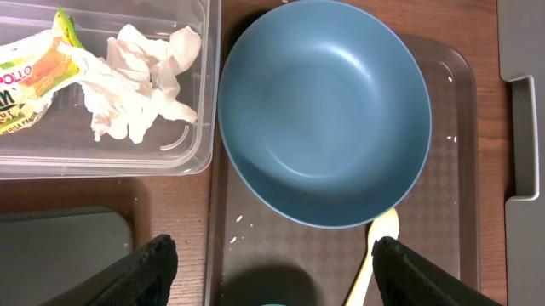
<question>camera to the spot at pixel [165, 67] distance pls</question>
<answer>approximately 0.213 m</answer>
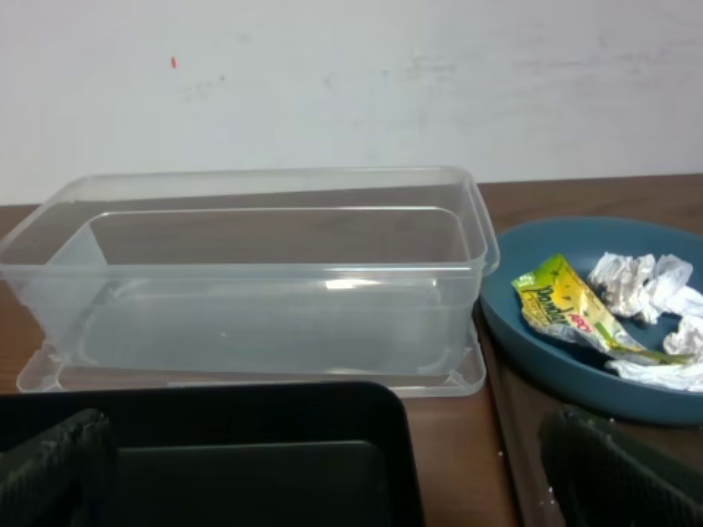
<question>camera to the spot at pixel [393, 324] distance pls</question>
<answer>approximately 0.296 m</answer>
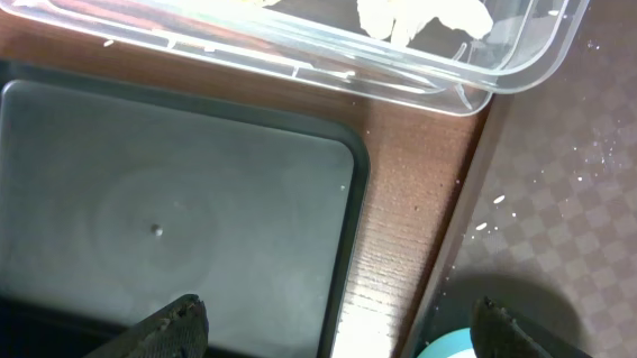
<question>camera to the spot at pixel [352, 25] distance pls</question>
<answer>approximately 0.228 m</answer>
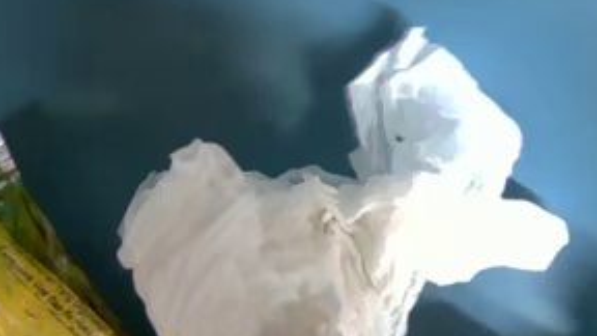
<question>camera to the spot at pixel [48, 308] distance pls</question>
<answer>approximately 0.112 m</answer>
